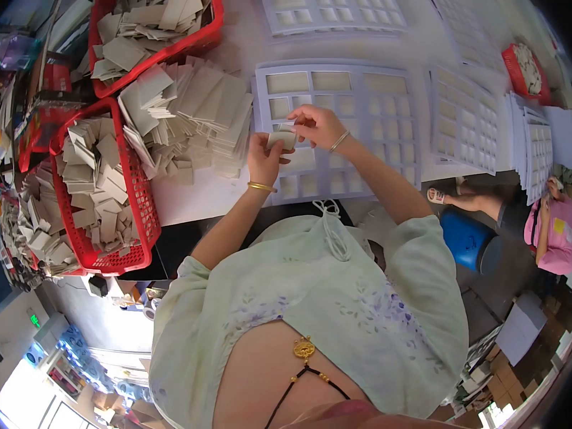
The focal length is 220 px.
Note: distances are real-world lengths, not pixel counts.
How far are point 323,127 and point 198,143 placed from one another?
362mm

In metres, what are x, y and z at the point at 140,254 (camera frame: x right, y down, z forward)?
(-0.421, 0.116, 0.530)

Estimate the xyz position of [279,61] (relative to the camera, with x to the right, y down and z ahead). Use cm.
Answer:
(-0.9, -37.9, 45.1)

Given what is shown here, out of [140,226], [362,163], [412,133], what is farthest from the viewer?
[412,133]

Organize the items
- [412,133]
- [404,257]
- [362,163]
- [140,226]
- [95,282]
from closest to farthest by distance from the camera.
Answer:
1. [404,257]
2. [362,163]
3. [140,226]
4. [412,133]
5. [95,282]

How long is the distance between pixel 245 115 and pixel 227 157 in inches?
4.75

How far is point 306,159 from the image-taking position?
520 mm

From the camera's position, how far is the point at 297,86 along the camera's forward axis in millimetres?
468

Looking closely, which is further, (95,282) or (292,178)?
(95,282)

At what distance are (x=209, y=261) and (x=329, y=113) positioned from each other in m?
0.352

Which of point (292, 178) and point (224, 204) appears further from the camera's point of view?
point (224, 204)

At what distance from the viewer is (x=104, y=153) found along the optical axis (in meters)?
0.413

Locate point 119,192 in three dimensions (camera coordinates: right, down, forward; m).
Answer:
(-0.479, -0.066, 0.501)

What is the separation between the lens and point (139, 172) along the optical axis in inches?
20.05

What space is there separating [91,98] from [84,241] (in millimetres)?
472

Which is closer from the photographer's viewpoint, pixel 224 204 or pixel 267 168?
pixel 267 168

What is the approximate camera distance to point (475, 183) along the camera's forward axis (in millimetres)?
1182

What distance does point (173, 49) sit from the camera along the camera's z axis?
0.333 meters

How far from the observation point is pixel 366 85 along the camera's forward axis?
0.469m

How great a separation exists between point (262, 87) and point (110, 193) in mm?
516

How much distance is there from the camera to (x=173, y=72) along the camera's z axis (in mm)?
380

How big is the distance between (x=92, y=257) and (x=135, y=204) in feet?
1.111

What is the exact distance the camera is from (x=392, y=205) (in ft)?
1.236
